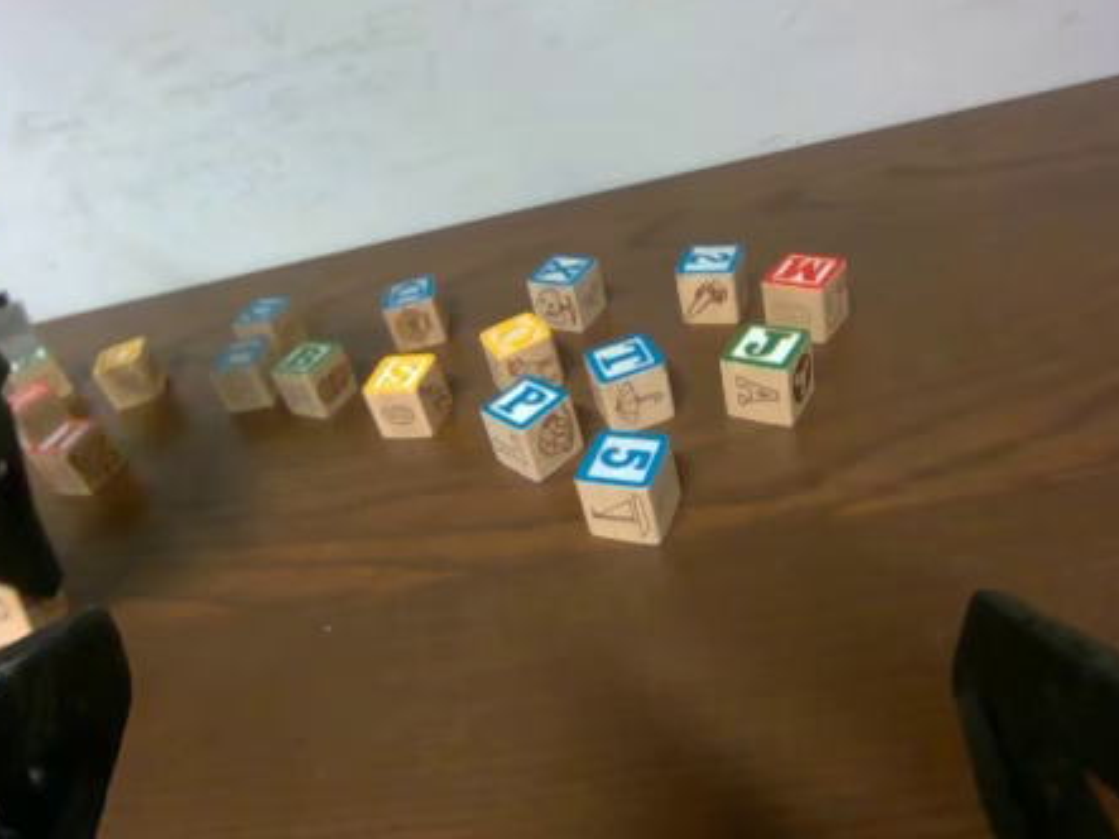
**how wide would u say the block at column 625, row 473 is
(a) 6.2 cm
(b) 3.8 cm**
b

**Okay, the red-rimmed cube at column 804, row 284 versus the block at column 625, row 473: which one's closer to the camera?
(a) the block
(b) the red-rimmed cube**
a

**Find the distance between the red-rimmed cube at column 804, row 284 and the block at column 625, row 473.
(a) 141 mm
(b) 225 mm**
a

